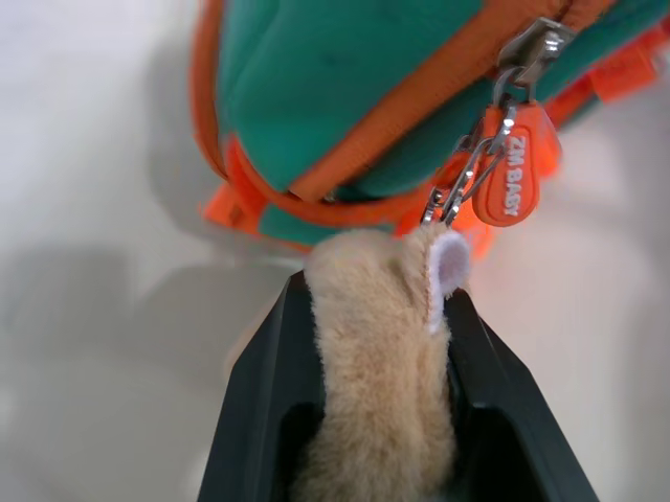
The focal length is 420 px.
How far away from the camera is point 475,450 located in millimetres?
60

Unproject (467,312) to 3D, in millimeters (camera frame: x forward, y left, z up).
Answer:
(71, -23, -10)

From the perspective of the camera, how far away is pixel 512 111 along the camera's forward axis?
0.08 metres

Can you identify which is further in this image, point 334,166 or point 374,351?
point 334,166

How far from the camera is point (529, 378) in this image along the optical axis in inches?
2.51

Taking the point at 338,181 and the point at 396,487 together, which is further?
the point at 338,181

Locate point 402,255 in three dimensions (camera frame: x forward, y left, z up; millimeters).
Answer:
(72, -12, 0)

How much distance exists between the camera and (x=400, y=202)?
0.12 m

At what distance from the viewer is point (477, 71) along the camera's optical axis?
0.08 metres

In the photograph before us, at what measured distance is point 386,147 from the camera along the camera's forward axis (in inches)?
3.77

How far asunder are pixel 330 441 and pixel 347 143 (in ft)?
0.21

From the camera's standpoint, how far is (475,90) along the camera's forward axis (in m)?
0.08

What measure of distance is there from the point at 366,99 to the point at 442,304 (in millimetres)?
47

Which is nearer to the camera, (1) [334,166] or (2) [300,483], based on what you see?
(2) [300,483]

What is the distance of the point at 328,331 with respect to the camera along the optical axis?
0.07 m

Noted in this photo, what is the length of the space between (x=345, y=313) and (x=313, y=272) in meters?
0.01

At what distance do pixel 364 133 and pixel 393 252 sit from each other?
3.3cm

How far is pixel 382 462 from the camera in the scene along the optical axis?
0.06m

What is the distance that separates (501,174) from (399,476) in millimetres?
70

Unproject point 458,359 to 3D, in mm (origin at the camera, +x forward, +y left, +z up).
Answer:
(63, -19, -16)
